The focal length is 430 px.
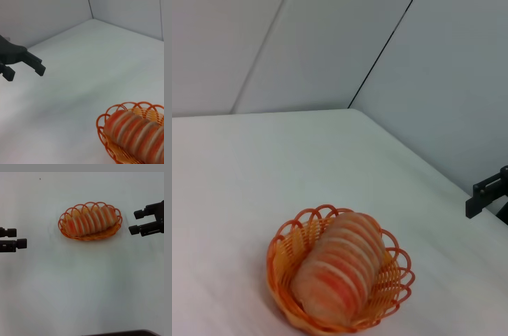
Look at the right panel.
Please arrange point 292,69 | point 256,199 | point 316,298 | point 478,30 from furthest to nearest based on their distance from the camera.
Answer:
point 478,30
point 292,69
point 256,199
point 316,298

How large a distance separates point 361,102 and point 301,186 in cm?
44.0

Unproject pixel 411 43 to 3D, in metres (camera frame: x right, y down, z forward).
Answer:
(0.144, -0.249, 0.854)

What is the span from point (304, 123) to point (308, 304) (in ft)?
1.382

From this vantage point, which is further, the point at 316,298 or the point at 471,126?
the point at 471,126

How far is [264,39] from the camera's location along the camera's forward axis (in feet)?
1.891

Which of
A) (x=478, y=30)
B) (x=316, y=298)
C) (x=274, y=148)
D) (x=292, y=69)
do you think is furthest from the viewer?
(x=478, y=30)

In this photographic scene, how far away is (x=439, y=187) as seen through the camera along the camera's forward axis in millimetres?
797

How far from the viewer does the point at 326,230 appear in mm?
414

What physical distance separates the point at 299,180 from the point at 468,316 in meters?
0.265

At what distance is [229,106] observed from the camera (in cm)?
61.4

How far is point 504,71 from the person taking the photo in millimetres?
769

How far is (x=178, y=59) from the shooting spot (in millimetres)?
486

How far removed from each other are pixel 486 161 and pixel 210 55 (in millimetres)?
543

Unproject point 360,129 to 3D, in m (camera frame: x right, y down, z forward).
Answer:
(0.041, -0.075, 0.837)

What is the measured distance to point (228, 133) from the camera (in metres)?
0.560

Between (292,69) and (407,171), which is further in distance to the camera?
(407,171)

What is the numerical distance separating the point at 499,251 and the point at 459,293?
0.675ft

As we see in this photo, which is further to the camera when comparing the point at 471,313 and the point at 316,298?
the point at 471,313

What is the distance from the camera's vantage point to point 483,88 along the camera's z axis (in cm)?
79.4

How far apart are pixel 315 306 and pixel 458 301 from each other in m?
0.240

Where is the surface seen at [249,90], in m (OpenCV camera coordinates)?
(-0.130, -0.112, 0.624)

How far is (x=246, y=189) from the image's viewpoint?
0.477m
